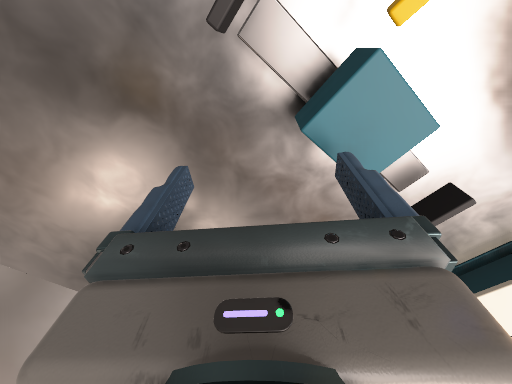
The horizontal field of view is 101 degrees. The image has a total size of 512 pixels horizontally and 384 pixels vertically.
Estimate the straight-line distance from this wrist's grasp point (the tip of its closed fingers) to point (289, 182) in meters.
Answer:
0.12

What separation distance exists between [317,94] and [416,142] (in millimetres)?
87

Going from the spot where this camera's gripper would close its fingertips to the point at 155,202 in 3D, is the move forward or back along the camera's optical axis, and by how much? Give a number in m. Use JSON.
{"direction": "back", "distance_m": 0.041}

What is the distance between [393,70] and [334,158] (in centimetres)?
6.9

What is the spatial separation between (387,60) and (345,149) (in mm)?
63

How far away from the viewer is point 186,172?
0.519 ft

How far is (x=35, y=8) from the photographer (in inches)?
7.31

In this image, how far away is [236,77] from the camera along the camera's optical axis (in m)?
0.21

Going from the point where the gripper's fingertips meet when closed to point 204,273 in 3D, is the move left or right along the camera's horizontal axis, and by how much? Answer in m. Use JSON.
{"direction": "left", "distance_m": 0.020}

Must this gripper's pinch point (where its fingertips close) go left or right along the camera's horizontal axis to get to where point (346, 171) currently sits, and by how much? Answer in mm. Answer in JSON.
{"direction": "right", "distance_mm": 54}

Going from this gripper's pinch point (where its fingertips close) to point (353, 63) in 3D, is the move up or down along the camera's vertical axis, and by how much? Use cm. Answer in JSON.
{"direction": "up", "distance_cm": 7.6}

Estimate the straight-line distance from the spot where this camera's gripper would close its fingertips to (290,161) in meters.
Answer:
0.11

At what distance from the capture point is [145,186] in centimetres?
28.9

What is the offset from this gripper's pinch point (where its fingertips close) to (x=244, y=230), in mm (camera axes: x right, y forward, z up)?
(-9, -86, -30)

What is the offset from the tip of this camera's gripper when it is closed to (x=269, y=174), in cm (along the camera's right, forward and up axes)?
(1.3, 11.0, 0.6)

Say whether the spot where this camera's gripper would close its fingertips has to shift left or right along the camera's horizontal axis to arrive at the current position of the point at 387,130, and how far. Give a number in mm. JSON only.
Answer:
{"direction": "right", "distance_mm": 96}

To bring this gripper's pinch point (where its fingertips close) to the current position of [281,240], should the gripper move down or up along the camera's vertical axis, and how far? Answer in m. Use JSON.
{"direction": "down", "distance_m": 0.033}

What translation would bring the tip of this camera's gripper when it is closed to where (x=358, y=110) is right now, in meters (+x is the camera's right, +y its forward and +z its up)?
(0.070, -0.009, 0.043)

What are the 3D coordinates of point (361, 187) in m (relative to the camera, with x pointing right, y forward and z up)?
(0.058, 0.116, 0.002)

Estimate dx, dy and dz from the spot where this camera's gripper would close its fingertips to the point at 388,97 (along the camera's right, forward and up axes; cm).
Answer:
(8.9, -1.4, 5.0)
